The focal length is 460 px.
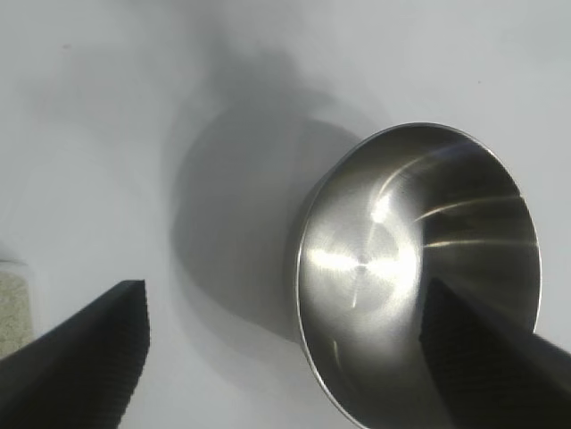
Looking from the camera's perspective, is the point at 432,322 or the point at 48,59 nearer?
the point at 432,322

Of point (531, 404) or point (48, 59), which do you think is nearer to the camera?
point (531, 404)

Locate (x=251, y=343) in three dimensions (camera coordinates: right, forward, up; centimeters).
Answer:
(-3.0, 34.9, -10.6)

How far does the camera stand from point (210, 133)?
354 mm

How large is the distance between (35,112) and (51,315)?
0.442ft

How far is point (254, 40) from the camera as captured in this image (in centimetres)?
37.4

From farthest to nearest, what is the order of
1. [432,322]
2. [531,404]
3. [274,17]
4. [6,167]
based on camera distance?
[274,17]
[6,167]
[432,322]
[531,404]

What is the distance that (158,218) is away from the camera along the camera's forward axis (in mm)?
334

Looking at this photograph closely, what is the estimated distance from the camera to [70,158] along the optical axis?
316 mm

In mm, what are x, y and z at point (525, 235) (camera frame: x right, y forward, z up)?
(159, 316, -22)

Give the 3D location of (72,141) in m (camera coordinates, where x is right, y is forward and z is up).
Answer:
(-0.149, 0.317, 0.042)

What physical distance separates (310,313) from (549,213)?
27.6 centimetres

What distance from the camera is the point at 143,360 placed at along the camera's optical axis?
12.0 cm

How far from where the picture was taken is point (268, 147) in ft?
1.210

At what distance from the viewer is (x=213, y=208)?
348mm

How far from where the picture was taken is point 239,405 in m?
0.343

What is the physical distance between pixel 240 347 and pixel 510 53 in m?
0.384

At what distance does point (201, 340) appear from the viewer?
337 millimetres

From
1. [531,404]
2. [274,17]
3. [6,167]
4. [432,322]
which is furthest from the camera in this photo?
[274,17]

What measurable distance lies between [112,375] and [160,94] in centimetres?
27.5

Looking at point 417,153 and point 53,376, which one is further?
point 417,153

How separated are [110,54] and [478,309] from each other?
314 mm

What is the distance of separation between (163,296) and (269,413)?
12.1cm
